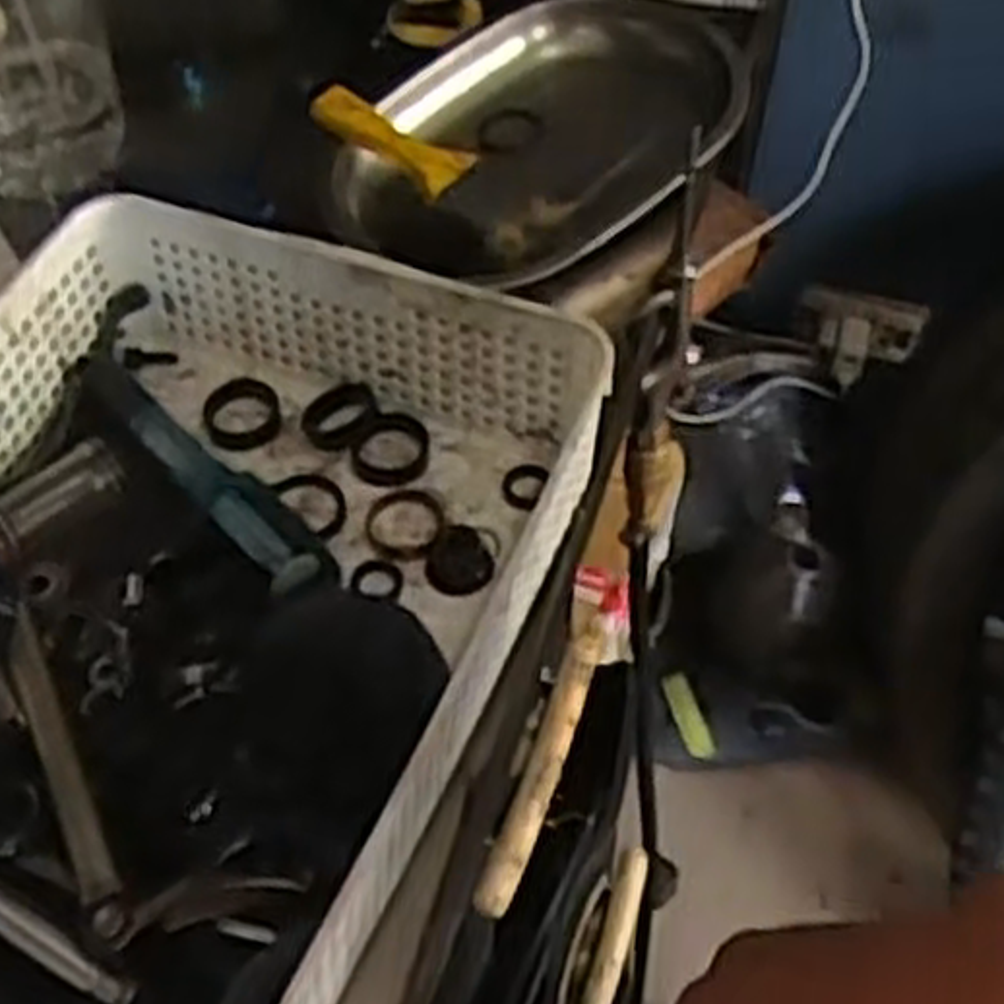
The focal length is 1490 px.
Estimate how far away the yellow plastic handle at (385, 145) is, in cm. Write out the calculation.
Edges: (310, 104), (460, 181)
Real size ≈ 8.4 cm
Size in pixels = √((460 - 310)² + (181 - 104)²) = 169 px
Depth = focal length × real size / size in pixels = 1490 × 8.4 / 169 = 74.1 cm
